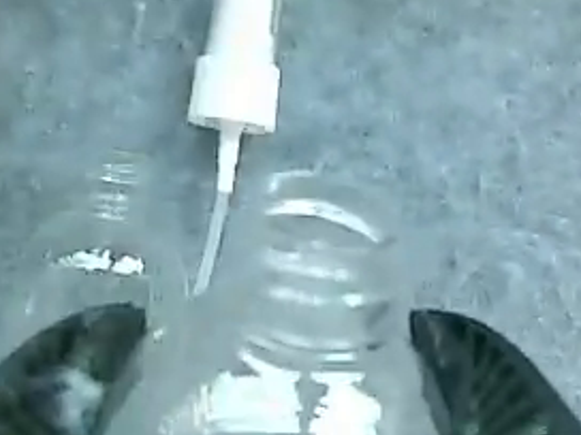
- What's the depth of point (x=426, y=218) in this frame?
- 26.6 cm
- how far apart point (x=97, y=250) and point (x=52, y=357)
- 15.0 cm
- In this picture, how far from the camera is point (x=13, y=116)?
- 25.8 cm
- What's the z-distance of point (x=82, y=167) from the camera?
- 25.9 cm
- What distance is point (x=52, y=357) from the camera at?
- 11.1 cm
- Estimate the camera's range to point (x=97, y=250).
- 25.9 cm
- I need the actual distance from point (x=537, y=143) to point (x=426, y=218), not the on-screen one.
- 3.8 cm
